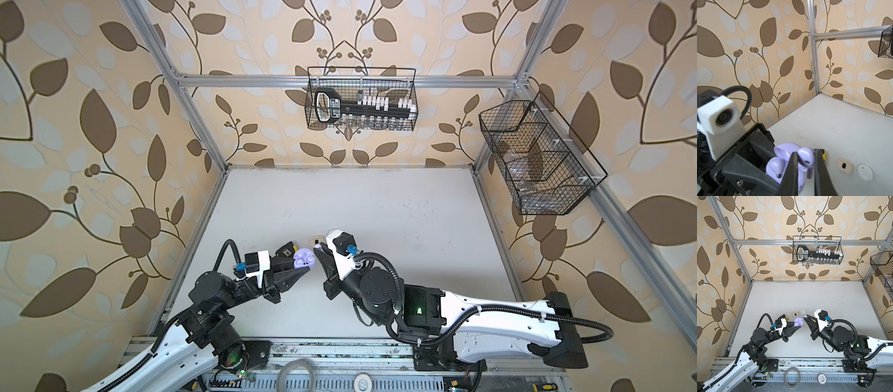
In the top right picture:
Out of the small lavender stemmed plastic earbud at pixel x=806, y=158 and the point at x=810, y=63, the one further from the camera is the point at x=810, y=63.
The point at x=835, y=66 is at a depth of 74.7 cm.
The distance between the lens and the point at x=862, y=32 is 52.7 cm.
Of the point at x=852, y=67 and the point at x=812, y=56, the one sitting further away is the point at x=812, y=56.
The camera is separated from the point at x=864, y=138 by 49.8 cm.
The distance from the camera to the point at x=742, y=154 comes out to 16.6 cm.
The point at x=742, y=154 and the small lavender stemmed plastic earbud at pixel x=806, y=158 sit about 11.4 cm from each other.
